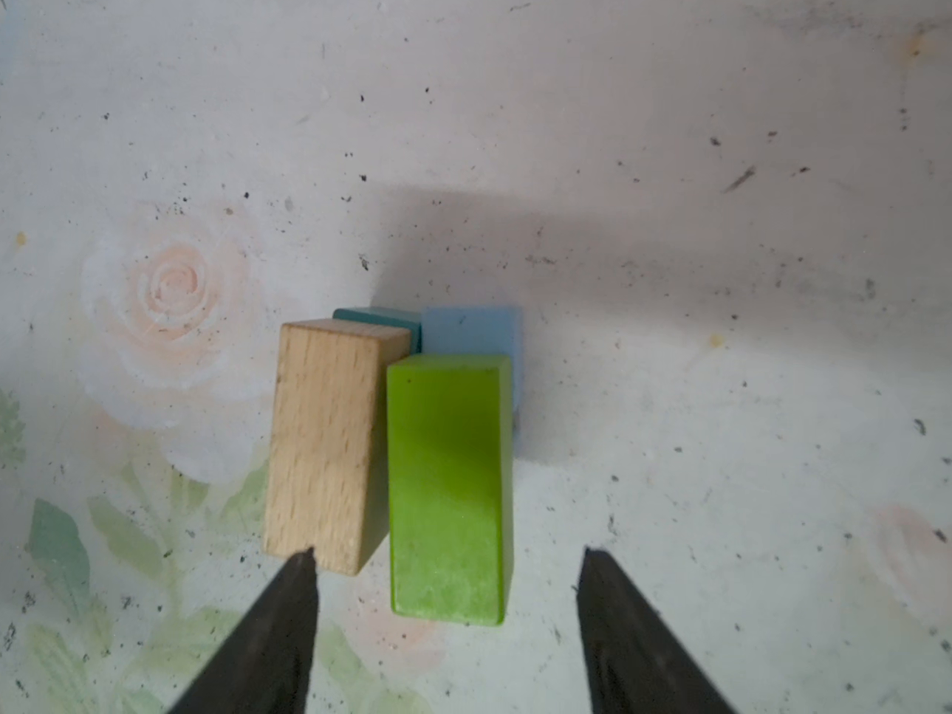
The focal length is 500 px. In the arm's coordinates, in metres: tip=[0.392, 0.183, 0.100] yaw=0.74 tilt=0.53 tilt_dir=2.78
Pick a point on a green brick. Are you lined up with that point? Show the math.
Green brick: pixel (450, 392)
Going straight down, the gripper lands at: (476, 509)
Gap right in the image ~ -0.007 m
Gap up in the image ~ 0.027 m
Image right, in the arm's axes = (cos(yaw), sin(yaw)) = (cos(0.74), sin(0.74)) = (0.738, 0.674)
Image up, in the arm's axes = (-sin(yaw), cos(yaw)) = (-0.674, 0.738)
Move = gap right * image right + gap up * image up = -0.007 * (0.738, 0.674) + 0.027 * (-0.674, 0.738) = (-0.023, 0.015) m
Goal = tip + move = (0.392, 0.183) + (-0.023, 0.015) = (0.369, 0.198) m
Distance to move = sqrt((-0.023)**2 + 0.015**2) = 0.027 m
Lined up (within 0.02 m)? 0.027 >= 0.02, so no
